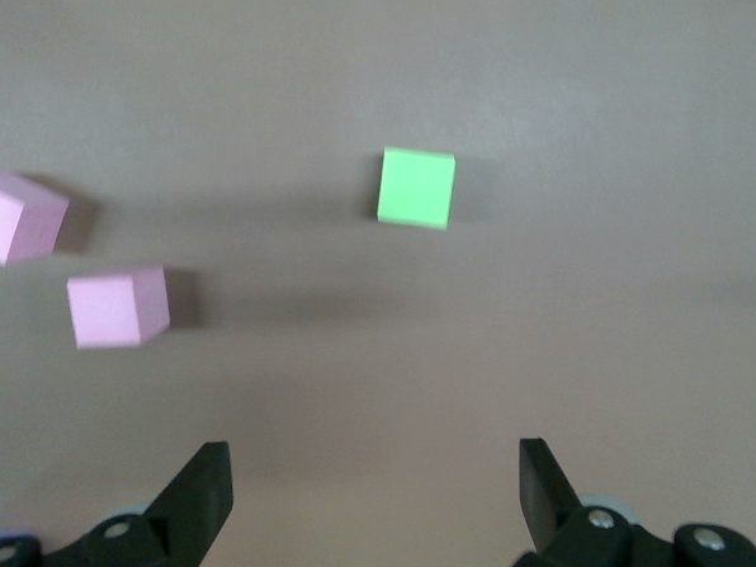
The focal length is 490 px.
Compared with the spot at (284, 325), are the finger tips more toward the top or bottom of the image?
bottom
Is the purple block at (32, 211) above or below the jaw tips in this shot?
above
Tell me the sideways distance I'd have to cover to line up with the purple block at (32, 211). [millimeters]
left by 328 millimeters
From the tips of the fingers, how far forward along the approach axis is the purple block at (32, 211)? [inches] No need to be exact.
around 11 inches
